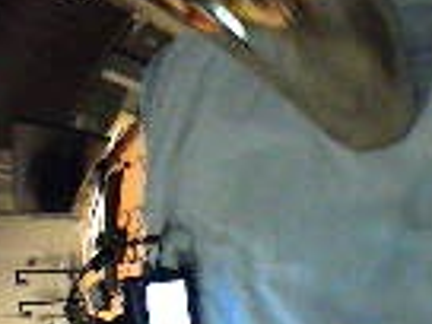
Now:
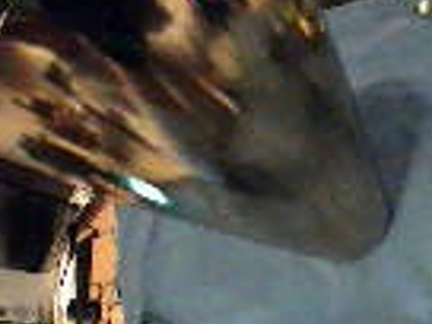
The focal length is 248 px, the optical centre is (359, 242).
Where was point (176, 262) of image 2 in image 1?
[199, 168]
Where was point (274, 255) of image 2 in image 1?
[296, 150]
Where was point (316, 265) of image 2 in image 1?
[338, 158]
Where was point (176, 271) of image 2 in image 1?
[198, 177]
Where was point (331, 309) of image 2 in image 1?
[351, 203]
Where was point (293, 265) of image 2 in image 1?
[315, 159]
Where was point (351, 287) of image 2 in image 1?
[373, 180]
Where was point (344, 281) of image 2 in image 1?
[367, 174]
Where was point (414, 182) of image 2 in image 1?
out of view
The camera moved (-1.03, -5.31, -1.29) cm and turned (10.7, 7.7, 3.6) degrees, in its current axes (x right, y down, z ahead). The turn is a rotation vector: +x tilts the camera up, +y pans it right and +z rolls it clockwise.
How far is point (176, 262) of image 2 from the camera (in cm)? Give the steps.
Match in image 1: (199, 168)
Lens distortion: too large to triangulate
Depth by eye ≈ 25.3 cm
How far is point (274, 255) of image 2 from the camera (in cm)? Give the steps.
Match in image 1: (296, 150)
Lens distortion: too large to triangulate
Depth by eye ≈ 23.6 cm
